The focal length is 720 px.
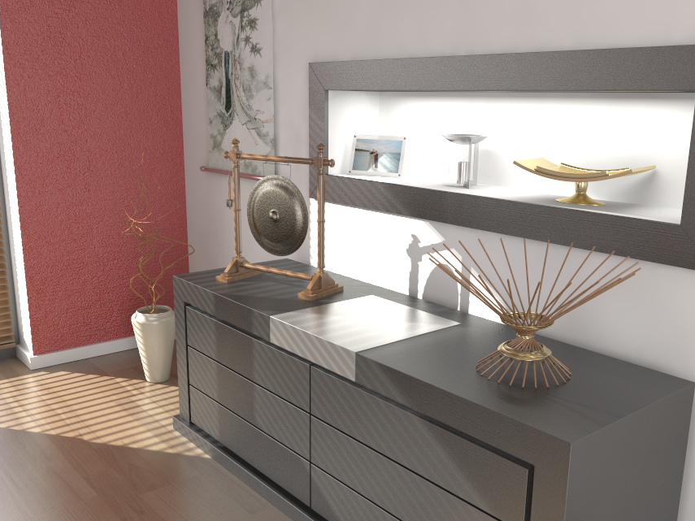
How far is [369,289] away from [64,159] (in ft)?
5.56

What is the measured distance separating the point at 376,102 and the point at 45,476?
1801mm

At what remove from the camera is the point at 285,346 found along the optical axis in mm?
2102

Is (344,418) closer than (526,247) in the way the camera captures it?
Yes

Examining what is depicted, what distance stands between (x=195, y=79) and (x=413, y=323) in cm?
197

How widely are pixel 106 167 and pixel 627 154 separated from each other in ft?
7.82

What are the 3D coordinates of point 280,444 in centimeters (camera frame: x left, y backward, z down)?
(21, -220, 56)

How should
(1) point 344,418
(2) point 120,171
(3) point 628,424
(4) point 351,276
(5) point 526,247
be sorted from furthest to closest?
(2) point 120,171 > (4) point 351,276 > (5) point 526,247 > (1) point 344,418 > (3) point 628,424

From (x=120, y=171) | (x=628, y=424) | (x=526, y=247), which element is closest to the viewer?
(x=628, y=424)

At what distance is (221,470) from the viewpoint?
2462mm

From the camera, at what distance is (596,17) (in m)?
1.81

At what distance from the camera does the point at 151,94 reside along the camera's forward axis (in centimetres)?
352

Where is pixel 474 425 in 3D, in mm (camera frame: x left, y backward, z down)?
(-275, -1547, 358)

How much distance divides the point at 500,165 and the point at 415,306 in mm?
577

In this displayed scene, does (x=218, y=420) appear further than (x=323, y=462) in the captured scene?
Yes

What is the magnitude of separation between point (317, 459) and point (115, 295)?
6.22ft

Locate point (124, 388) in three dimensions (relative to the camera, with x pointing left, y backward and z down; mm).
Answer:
(971, -3165, 557)

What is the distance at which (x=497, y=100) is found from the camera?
2401 mm

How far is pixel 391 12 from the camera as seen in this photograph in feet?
7.83

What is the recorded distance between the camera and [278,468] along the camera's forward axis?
2.23 meters

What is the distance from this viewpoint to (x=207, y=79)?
3.35m

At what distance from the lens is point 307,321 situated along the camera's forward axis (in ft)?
6.88

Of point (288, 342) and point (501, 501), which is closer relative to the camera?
point (501, 501)
